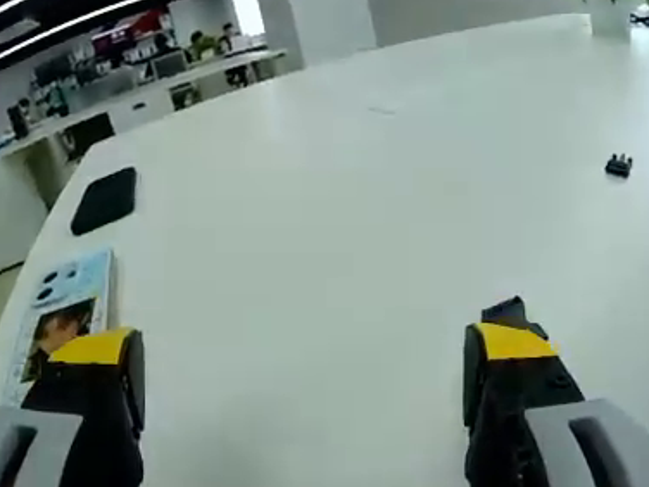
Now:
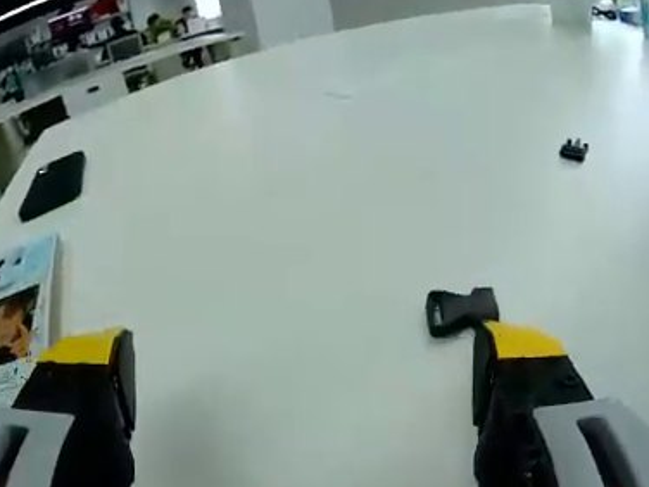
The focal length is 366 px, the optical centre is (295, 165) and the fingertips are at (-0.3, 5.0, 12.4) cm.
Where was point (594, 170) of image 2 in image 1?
[634, 182]
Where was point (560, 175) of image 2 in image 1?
[603, 191]
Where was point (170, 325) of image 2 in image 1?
[208, 337]
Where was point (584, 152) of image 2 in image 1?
[628, 167]
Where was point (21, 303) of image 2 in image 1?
[75, 315]
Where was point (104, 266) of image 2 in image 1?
[159, 282]
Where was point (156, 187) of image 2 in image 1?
[208, 205]
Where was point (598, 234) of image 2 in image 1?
[636, 247]
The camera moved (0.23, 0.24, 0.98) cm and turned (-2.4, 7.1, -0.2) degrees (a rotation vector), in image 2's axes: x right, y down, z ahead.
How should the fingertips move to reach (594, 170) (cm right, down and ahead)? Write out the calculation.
In image 1: (634, 182)
Lens distortion: too large to triangulate
Depth by eye ≈ 18.8 cm
Right of the camera ≈ 20.4 cm
Down from the camera ≈ 0.3 cm
From the fingertips = (right, down, depth) − fingertips = (20.4, 0.3, 18.8) − (-0.3, 5.0, 12.4) = (20.7, -4.7, 6.4) cm
Between the fingers? no
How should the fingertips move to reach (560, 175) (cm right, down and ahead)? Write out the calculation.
In image 1: (603, 191)
Lens distortion: too large to triangulate
Depth by eye ≈ 19.4 cm
Right of the camera ≈ 17.3 cm
Down from the camera ≈ 0.7 cm
From the fingertips = (right, down, depth) − fingertips = (17.3, 0.7, 19.4) − (-0.3, 5.0, 12.4) = (17.6, -4.3, 7.0) cm
Between the fingers? no
